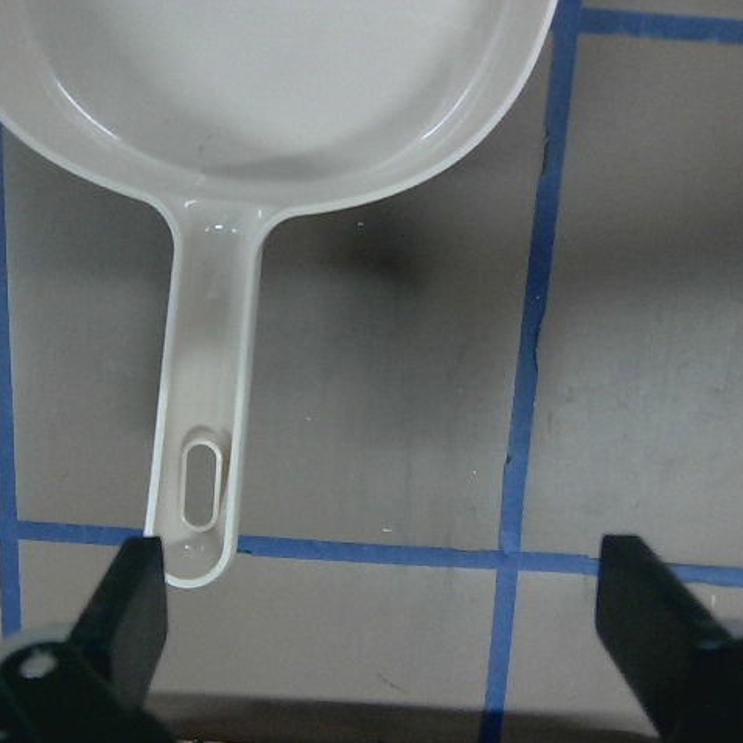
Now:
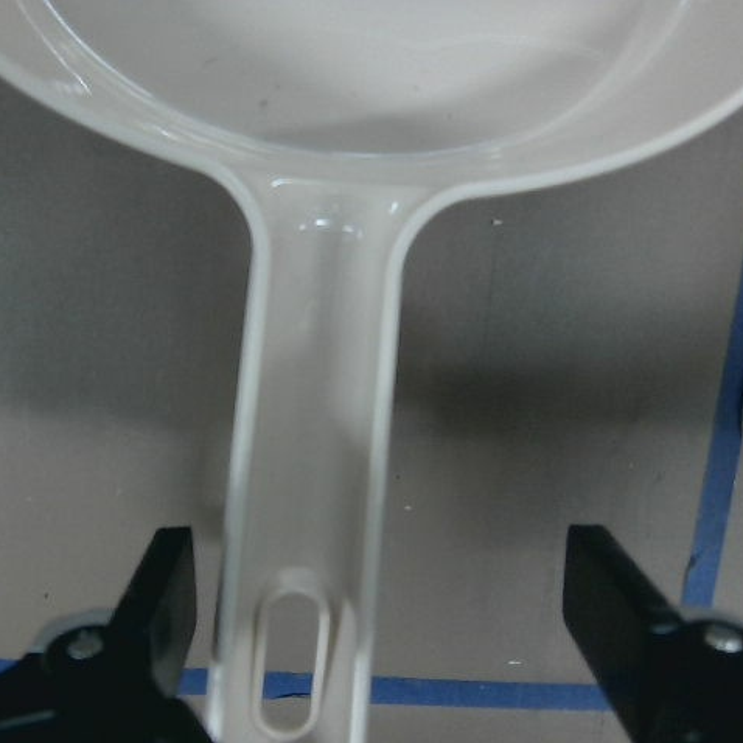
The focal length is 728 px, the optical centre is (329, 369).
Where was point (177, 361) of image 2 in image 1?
[151, 317]
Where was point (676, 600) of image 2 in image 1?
[499, 487]
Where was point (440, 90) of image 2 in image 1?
[317, 139]
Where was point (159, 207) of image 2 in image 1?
[138, 215]
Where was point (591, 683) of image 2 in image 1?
[441, 546]
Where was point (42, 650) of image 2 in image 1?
on the gripper
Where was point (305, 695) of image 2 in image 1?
[241, 551]
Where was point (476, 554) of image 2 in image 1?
[356, 451]
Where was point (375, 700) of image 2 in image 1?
[290, 555]
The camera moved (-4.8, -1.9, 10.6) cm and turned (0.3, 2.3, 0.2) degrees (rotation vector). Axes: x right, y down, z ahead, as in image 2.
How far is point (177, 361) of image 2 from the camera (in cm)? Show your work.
Same point in image 1: (151, 317)
Lens distortion: small
Without the rotation = (151, 317) rotated by (-0.3, -2.3, -0.2) degrees = (120, 321)
Shift in x = 120 − 177 = -57 px
Pixels from centre = 120 − 329 = -209 px
Depth = (focal length × move right − pixels from centre × move ahead) / shift = (728 × (-4.8) − (-209) × 10.6) / (-57) = (-3494.4 − (-2215.4)) / (-57) = -1279 / (-57) = 22.4 cm
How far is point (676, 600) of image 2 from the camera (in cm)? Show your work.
Same point in image 1: (499, 487)
Lens distortion: small
Without the rotation = (499, 487) rotated by (-0.3, -2.3, -0.2) degrees = (469, 489)
Shift in x = 469 − 676 = -207 px
Pixels from centre = 469 − 329 = 140 px
Depth = (focal length × move right − pixels from centre × move ahead) / shift = (728 × (-4.8) − 140 × 10.6) / (-207) = (-3494.4 − 1484) / (-207) = -4978.4 / (-207) = 24.1 cm
